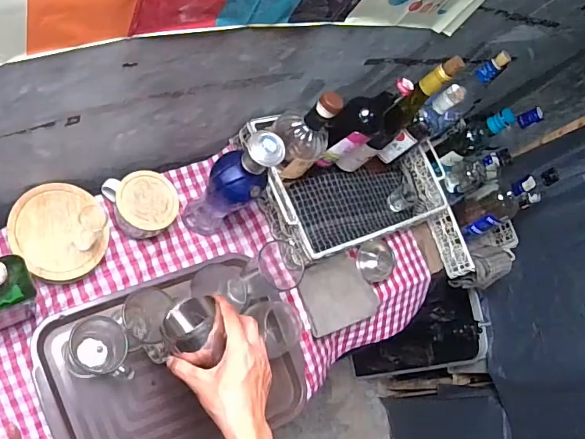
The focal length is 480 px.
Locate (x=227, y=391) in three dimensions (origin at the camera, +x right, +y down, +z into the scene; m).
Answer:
(-0.064, 0.179, 0.480)

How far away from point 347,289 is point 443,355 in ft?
2.276

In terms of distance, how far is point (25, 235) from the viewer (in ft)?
2.047

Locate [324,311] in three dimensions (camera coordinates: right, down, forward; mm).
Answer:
(58, 155, 832)

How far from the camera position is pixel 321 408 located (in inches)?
62.18

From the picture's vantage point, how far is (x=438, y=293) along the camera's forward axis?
4.113ft

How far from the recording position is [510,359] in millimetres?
1224

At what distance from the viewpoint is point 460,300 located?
4.289ft

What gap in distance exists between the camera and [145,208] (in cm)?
71.4

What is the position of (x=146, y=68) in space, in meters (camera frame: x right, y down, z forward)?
(-0.161, -0.184, 0.539)

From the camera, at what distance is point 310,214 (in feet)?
2.955

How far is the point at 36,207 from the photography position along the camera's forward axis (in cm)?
64.8

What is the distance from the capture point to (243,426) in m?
0.462

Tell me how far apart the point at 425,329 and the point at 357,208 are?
0.555 metres
